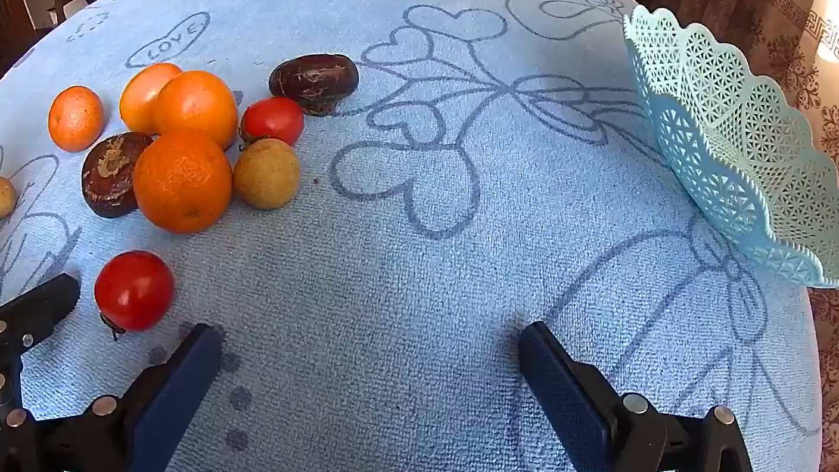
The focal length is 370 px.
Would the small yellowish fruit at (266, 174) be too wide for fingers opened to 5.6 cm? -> nope
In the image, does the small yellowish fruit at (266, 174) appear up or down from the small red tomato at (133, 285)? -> up
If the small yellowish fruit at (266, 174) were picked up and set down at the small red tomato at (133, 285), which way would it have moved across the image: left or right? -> left
